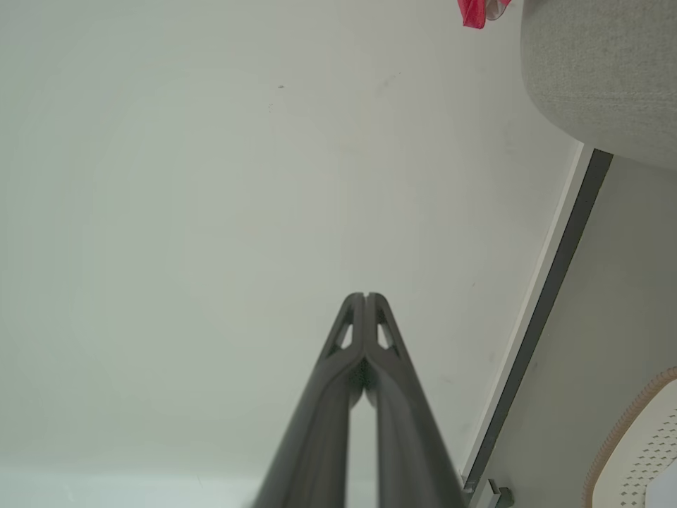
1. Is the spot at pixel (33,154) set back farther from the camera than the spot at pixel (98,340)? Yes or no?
no
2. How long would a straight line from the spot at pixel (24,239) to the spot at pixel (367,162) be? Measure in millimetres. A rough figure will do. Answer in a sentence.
The Euclidean distance from the spot at pixel (24,239) to the spot at pixel (367,162) measures 645 millimeters.
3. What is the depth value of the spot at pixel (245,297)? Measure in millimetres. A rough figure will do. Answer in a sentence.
The spot at pixel (245,297) lies at roughly 731 millimeters from the camera.
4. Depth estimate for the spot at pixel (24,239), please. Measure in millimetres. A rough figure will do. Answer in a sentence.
From the lens, the spot at pixel (24,239) is about 672 millimeters away.
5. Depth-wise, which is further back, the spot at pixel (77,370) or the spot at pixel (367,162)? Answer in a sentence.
Between the spot at pixel (77,370) and the spot at pixel (367,162), the more distant from the lens is the spot at pixel (77,370).
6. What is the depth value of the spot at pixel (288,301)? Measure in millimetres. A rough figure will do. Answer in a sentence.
The spot at pixel (288,301) has a depth from the camera of 736 millimeters.
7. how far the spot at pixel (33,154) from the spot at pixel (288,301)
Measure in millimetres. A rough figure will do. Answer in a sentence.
The real-world distance between the spot at pixel (33,154) and the spot at pixel (288,301) is approximately 493 millimeters.
